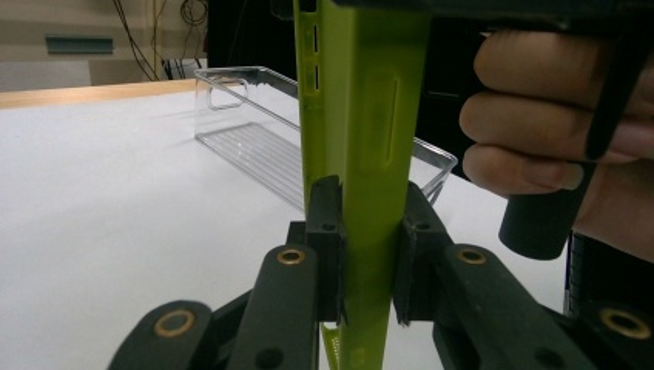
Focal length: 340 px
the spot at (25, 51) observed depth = 112 centimetres
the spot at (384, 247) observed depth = 8 centimetres
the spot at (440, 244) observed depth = 7 centimetres
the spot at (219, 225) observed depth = 26 centimetres
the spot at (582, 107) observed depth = 10 centimetres
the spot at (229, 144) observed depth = 37 centimetres
